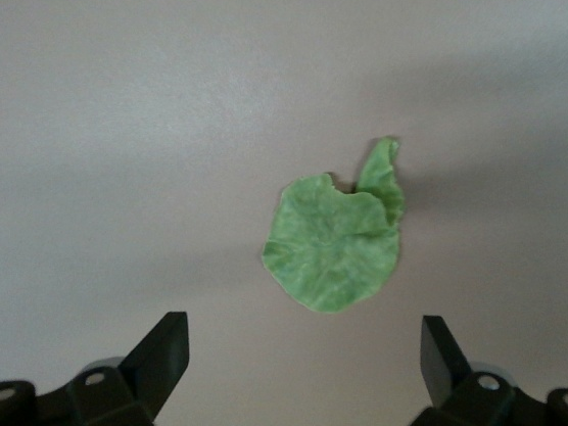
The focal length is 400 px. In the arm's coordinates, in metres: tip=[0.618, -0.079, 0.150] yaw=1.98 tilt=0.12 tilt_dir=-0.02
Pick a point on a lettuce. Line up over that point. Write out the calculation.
Lettuce: at (333, 247)
Where the gripper would land: (325, 228)
Offset right in the picture ≈ 0.005 m
Offset up in the picture ≈ -0.018 m
Picture right, in the arm's axes = (cos(yaw), sin(yaw)) = (cos(1.98), sin(1.98)) = (-0.398, 0.917)
Picture up, in the arm's axes = (-sin(yaw), cos(yaw)) = (-0.917, -0.398)
Move = offset right × picture right + offset up × picture up = 0.005 × (-0.398, 0.917) + (-0.018) × (-0.917, -0.398) = (0.015, 0.012) m
New position = tip + move = (0.618, -0.079) + (0.015, 0.012) = (0.633, -0.067) m
Length of the move = √(0.015² + 0.012²) = 0.019 m
Lined up to begin with (within 0.02 m)? 0.019 < 0.02, so yes
